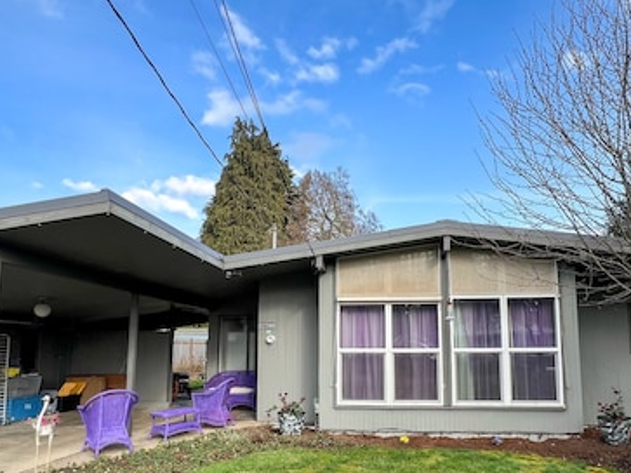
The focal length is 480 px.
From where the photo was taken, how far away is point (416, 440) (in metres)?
6.67

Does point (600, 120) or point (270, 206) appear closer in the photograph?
point (600, 120)

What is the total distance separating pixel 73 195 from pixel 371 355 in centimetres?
461

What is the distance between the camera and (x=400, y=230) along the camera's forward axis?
7255mm

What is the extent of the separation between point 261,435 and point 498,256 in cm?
462

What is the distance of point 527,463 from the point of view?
5.27m

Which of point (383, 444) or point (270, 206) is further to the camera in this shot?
point (270, 206)

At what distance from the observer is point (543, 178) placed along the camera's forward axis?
5998 millimetres

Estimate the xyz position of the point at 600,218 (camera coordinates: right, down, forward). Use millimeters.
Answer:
(3626, -207, 5901)

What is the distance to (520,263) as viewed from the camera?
23.0 ft

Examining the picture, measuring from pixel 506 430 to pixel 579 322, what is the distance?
2.38 m

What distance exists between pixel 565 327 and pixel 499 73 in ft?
11.9

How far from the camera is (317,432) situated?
744 centimetres

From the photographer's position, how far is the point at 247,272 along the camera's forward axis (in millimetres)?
8337

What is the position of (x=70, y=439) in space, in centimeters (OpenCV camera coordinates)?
(-410, 345, 801)

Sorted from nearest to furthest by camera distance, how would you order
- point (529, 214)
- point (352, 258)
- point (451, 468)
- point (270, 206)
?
point (451, 468) < point (529, 214) < point (352, 258) < point (270, 206)

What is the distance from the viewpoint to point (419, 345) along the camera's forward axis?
719cm

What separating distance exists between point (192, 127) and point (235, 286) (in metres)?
3.50

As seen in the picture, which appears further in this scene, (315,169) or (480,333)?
(315,169)

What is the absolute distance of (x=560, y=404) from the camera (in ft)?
21.0

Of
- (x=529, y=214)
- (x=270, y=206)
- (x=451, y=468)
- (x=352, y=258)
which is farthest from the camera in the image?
(x=270, y=206)

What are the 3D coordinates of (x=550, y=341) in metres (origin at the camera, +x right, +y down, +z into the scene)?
(3.47, 1.56, 6.66)

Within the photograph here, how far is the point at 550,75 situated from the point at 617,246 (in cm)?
231
